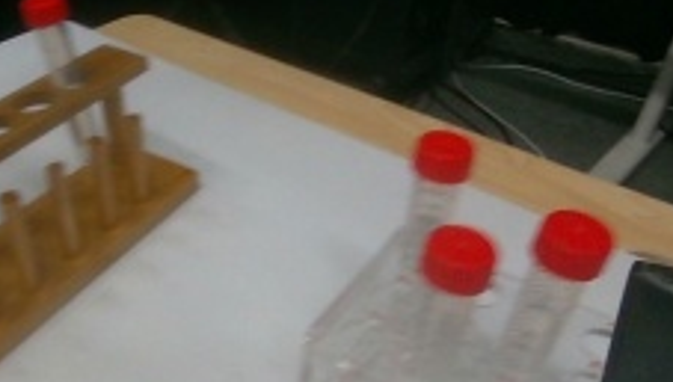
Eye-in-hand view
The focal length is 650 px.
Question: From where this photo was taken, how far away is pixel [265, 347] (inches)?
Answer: Close to 12.4 inches.

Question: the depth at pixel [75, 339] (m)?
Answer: Roughly 0.304 metres from the viewpoint.

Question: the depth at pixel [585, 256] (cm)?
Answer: Close to 19.5 centimetres.

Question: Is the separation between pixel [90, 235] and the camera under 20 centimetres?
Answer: No.

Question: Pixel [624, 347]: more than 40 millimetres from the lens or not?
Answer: Yes.

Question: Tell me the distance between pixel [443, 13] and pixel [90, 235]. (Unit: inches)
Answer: Best guess: 60.4 inches.

